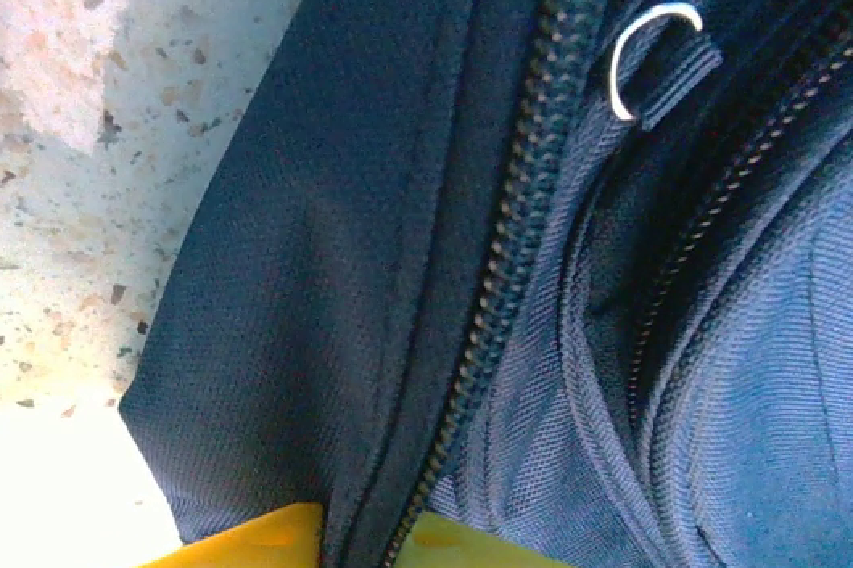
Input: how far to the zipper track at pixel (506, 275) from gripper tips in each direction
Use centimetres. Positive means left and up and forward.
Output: (-1.4, +5.0, -1.6)
